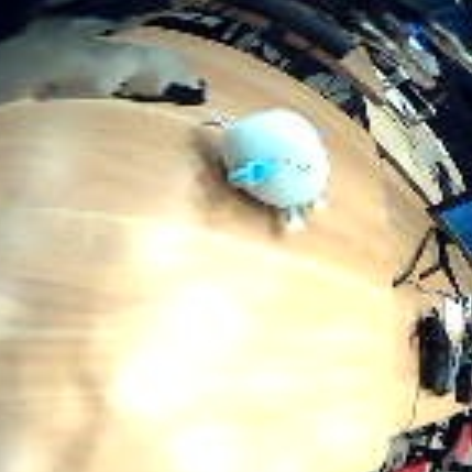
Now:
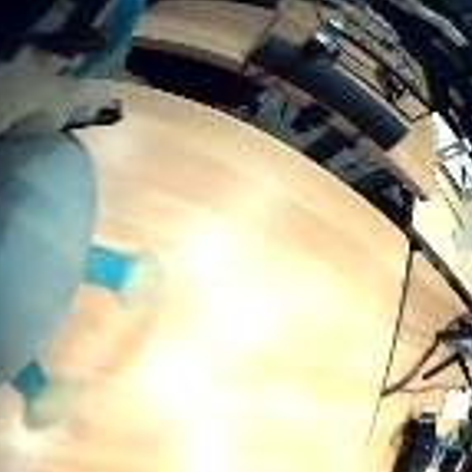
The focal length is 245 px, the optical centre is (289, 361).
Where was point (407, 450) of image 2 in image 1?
[429, 352]
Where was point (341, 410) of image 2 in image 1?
[361, 282]
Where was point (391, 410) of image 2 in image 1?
[401, 307]
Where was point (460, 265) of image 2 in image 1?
[421, 180]
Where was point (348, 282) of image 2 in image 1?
[332, 155]
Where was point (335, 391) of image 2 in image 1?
[349, 258]
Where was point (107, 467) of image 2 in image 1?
[64, 350]
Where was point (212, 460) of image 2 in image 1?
[226, 330]
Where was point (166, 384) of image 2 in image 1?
[153, 219]
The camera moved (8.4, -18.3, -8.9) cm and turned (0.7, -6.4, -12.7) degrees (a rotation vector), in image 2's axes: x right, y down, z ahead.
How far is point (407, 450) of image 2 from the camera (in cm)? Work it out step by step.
Same point in image 1: (429, 352)
Lens distortion: too large to triangulate
Depth by eye ≈ 65.0 cm
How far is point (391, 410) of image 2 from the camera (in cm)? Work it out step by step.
Same point in image 1: (401, 307)
Lens distortion: too large to triangulate
Depth by eye ≈ 60.7 cm
